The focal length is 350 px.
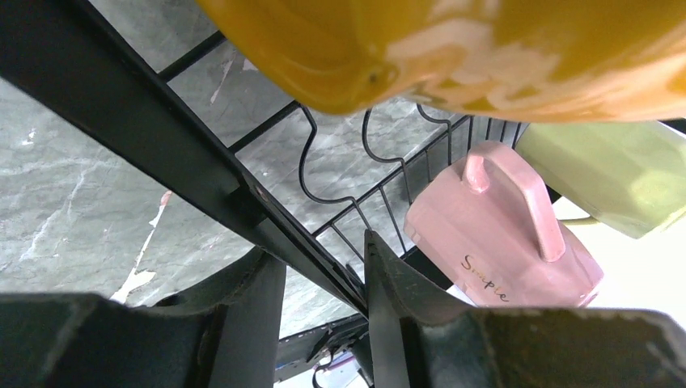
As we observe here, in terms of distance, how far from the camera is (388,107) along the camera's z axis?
19.9 cm

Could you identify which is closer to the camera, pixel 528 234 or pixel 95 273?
pixel 95 273

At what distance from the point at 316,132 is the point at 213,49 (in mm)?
69

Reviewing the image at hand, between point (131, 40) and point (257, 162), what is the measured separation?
0.08 metres

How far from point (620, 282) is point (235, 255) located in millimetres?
628

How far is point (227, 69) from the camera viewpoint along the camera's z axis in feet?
0.42

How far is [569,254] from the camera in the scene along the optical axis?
7.86 inches

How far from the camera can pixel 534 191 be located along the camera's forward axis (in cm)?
18.2

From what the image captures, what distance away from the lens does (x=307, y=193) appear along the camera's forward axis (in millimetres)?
209

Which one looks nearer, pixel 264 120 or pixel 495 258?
pixel 264 120

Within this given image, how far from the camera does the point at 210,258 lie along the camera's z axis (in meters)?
0.20

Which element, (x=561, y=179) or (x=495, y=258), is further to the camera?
(x=561, y=179)

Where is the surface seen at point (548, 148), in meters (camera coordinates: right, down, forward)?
(0.155, -0.036, 0.262)

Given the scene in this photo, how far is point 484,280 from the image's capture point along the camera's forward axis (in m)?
0.21

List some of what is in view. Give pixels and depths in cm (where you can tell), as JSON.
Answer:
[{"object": "orange-yellow bowl", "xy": [453, 49]}, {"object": "pink mug", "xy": [493, 238], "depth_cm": 20.9}, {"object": "pale green bowl", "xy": [607, 183], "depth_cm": 23.9}]

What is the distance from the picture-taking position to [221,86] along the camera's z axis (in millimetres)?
131

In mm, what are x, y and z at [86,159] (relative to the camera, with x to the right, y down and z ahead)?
(-90, -13, 121)

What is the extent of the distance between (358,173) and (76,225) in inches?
5.94
